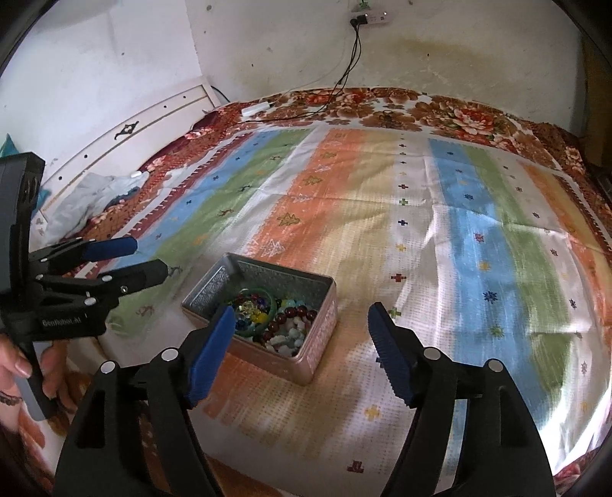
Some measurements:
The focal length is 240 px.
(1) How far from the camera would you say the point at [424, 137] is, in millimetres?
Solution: Depth: 607mm.
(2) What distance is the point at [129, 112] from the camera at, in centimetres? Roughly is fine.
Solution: Roughly 71cm.
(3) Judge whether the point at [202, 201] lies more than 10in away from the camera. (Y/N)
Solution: Y.
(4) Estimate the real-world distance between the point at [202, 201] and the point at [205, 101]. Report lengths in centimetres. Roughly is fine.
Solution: Roughly 100cm.
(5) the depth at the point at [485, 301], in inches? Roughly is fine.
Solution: Somewhere near 9in.
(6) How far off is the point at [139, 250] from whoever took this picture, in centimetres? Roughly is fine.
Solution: The point at [139, 250] sits about 40cm away.
